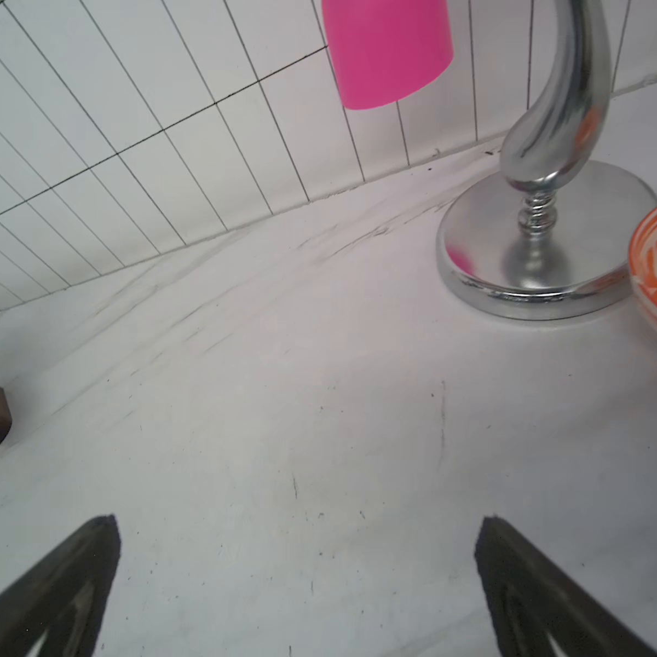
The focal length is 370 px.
How much lateral travel brings the tool tip in line with the curvy chrome rack seen at (542, 249)? A rough figure will do. Write numbers in words.
right by one hundred seventy-eight millimetres

Still short of the curvy chrome rack seen at (542, 249) after the jaws advance 370 millimetres straight ahead?
no

In camera terms, does the TCP go up or down to point at the curvy chrome rack seen at (542, 249)?
up

